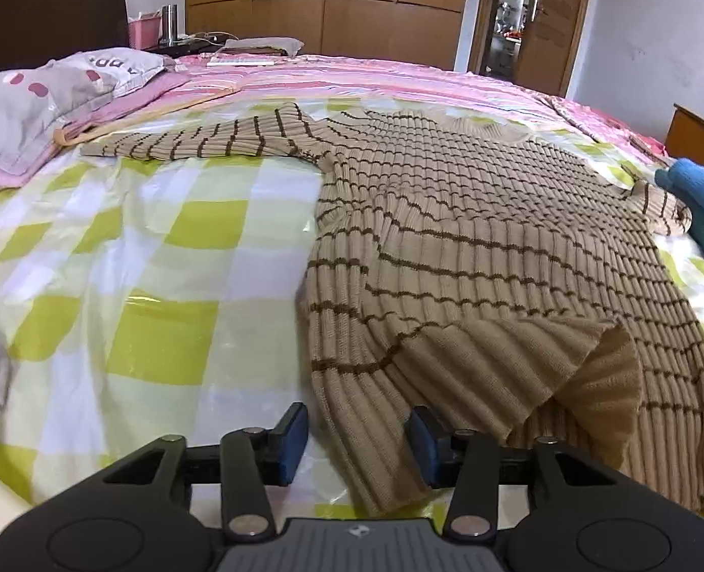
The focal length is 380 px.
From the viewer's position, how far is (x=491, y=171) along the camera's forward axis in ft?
1.215

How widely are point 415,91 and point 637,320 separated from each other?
67.7 centimetres

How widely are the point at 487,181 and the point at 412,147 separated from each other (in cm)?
9.2

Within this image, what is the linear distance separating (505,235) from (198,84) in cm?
83.0

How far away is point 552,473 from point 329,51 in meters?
2.441

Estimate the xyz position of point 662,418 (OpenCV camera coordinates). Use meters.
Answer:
(0.190, 0.075, 0.162)

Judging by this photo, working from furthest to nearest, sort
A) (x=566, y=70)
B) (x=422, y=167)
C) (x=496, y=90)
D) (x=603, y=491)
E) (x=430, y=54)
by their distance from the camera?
(x=566, y=70), (x=430, y=54), (x=496, y=90), (x=422, y=167), (x=603, y=491)

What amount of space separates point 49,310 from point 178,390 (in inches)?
4.98

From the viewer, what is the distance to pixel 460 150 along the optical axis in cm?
40.4

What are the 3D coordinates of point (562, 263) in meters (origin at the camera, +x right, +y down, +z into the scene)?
(0.154, -0.020, 0.247)

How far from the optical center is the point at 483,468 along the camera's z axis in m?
0.077

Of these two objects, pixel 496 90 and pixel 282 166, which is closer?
pixel 282 166

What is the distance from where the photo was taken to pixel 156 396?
0.160 meters

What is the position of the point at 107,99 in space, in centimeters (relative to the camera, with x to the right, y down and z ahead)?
(-46.7, -37.4, 55.3)

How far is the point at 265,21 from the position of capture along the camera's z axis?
1834 mm

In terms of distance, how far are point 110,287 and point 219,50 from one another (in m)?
1.427

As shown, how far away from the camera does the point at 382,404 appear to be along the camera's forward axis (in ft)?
0.523

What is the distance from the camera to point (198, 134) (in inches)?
15.15

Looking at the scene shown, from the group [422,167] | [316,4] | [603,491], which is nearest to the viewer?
[603,491]

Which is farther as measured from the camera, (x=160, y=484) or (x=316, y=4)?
(x=316, y=4)

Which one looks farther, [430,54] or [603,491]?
[430,54]

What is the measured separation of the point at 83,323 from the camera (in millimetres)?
179

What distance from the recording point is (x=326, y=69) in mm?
889
